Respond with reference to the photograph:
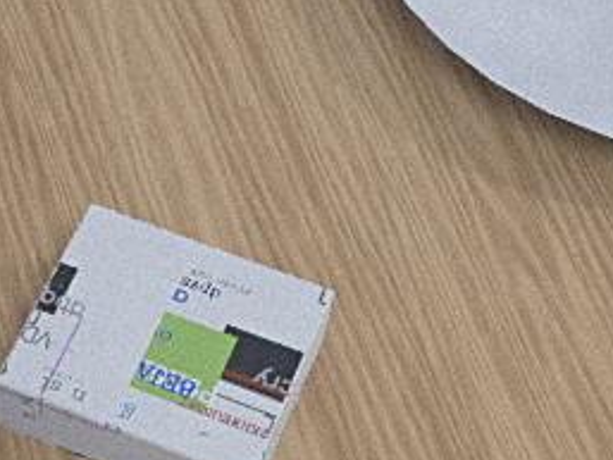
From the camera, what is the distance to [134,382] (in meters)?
0.504

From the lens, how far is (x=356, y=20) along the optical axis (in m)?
0.638

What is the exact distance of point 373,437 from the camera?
53.7cm

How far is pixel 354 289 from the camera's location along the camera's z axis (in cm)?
56.9

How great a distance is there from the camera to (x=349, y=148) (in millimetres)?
603

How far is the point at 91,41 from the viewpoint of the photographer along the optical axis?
619 millimetres

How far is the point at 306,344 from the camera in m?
0.518
